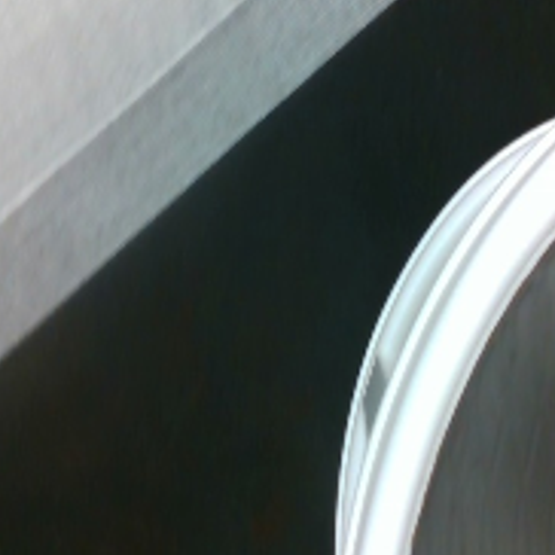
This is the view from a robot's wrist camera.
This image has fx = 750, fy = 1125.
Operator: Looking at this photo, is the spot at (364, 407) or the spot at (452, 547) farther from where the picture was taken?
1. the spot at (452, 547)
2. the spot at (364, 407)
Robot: 2. the spot at (364, 407)
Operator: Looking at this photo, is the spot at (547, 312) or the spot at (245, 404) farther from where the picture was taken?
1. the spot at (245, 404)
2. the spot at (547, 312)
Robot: 1. the spot at (245, 404)
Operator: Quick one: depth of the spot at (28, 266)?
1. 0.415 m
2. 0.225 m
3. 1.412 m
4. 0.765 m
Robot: 1. 0.415 m
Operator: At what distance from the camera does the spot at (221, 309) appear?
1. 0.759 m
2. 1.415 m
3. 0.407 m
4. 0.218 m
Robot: 3. 0.407 m
